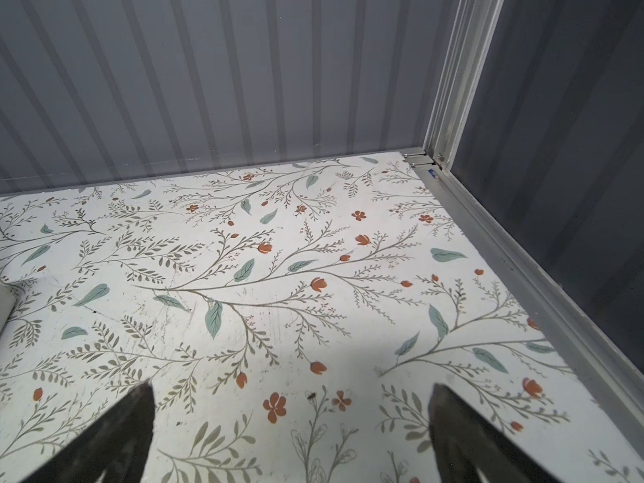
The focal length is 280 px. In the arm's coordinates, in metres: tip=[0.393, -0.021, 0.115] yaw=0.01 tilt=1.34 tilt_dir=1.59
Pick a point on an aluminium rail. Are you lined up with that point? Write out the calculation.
Aluminium rail: at (552, 291)
Where the gripper would land if lowered vertically: (298, 479)
Offset right in the picture ~ 0.261 m
Offset up in the picture ~ 0.140 m
Picture right, in the arm's axes = (cos(yaw), sin(yaw)) = (cos(0.01), sin(0.01)) = (1.000, 0.010)
Picture up, in the arm's axes = (-sin(yaw), cos(yaw)) = (-0.010, 1.000)
Move = offset right * picture right + offset up * picture up = 0.261 * (1.000, 0.010) + 0.140 * (-0.010, 1.000) = (0.260, 0.143) m
Goal = tip + move = (0.393, -0.021) + (0.260, 0.143) = (0.653, 0.122) m
Length of the move = sqrt(0.260**2 + 0.143**2) = 0.297 m
Lined up (within 0.02 m)? 0.297 >= 0.02, so no
